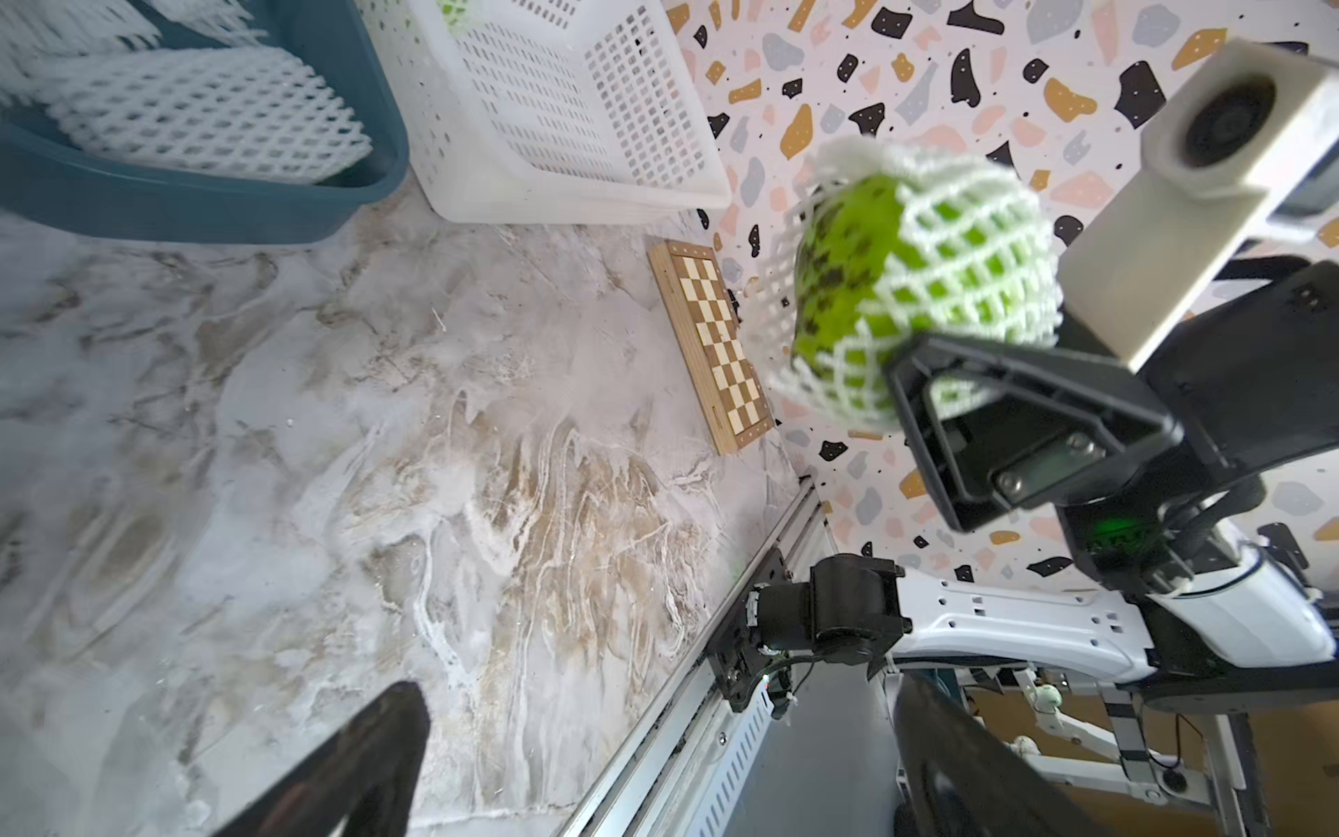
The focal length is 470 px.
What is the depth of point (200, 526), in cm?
19.7
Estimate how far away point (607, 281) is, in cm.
46.9
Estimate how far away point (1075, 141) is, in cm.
52.9
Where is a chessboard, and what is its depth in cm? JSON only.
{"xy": [685, 268], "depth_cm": 54.3}
